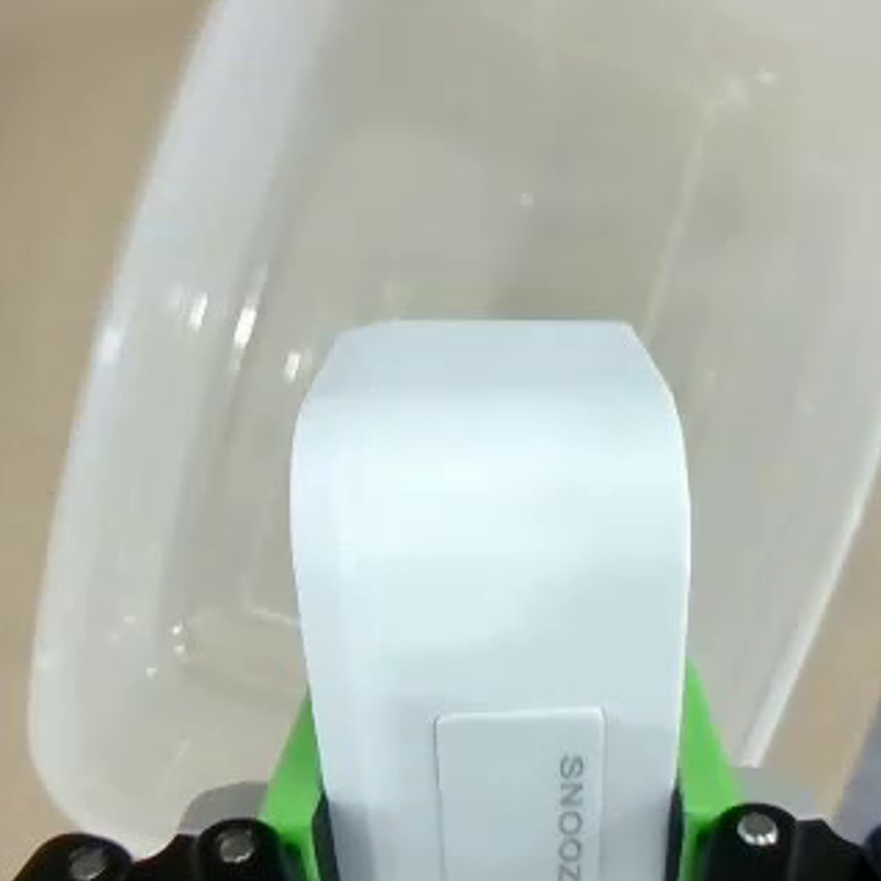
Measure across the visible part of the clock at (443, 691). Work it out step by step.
Actual size ≈ 4.7 cm
Opposite edges: (310, 691), (683, 691)
Size in the image = 683 − 310 = 373 px
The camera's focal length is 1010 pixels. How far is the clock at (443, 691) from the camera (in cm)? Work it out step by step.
Distance from the camera = focal length × actual size ÷ size in the image = 1010 × 4.7 ÷ 373 = 12.7 cm
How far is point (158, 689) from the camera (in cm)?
35.3
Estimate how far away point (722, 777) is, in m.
0.13
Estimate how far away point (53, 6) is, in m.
0.32
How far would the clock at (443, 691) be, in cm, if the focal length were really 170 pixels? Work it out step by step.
Distance from the camera = focal length × actual size ÷ size in the image = 170 × 4.7 ÷ 373 = 2.1 cm
